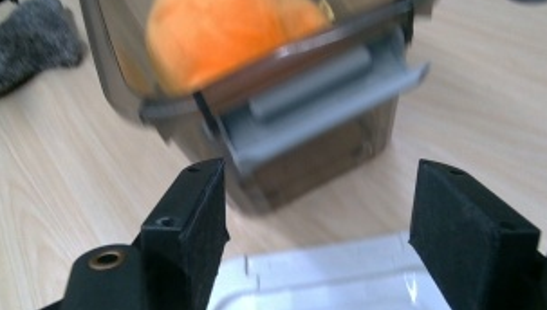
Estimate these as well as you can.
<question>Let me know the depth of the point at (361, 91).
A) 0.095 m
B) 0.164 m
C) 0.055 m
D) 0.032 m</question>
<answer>B</answer>
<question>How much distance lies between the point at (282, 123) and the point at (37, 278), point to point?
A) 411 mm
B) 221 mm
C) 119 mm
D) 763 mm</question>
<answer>B</answer>
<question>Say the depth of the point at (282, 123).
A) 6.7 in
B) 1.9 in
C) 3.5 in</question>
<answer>A</answer>
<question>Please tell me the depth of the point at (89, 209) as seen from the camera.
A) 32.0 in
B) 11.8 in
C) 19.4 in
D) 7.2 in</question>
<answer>B</answer>
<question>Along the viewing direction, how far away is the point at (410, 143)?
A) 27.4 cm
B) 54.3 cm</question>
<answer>A</answer>
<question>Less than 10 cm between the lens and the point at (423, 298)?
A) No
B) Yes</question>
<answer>A</answer>
